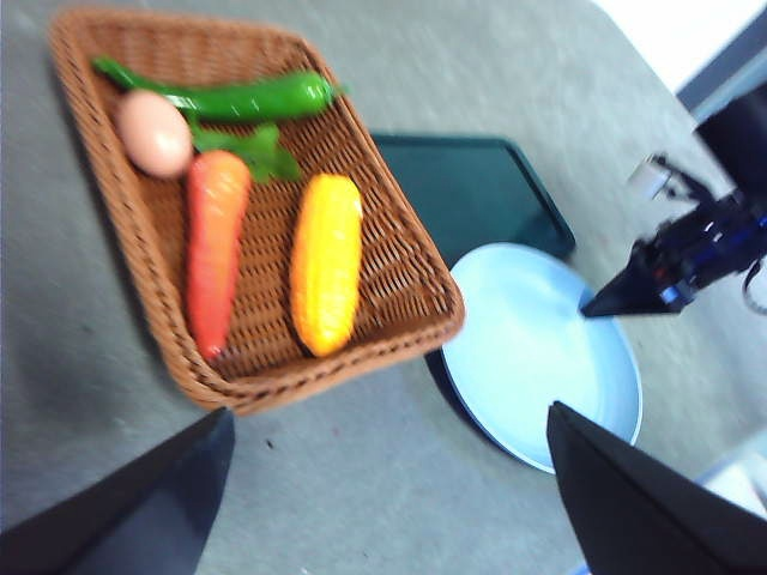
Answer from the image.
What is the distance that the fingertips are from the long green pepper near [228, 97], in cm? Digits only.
34.9

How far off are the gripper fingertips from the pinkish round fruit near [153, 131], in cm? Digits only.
29.8

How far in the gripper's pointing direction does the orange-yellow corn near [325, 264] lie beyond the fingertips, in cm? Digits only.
22.6

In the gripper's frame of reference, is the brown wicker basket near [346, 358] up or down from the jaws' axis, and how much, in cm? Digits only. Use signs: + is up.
-7.6

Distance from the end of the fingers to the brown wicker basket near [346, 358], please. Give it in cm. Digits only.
19.0

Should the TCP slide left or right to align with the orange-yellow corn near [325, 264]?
left

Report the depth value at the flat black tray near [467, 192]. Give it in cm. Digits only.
54.7

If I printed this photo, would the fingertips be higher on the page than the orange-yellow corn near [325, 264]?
no

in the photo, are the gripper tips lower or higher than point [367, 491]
higher

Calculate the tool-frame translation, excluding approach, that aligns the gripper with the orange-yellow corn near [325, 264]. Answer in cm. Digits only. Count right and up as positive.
[-4.4, -3.6]

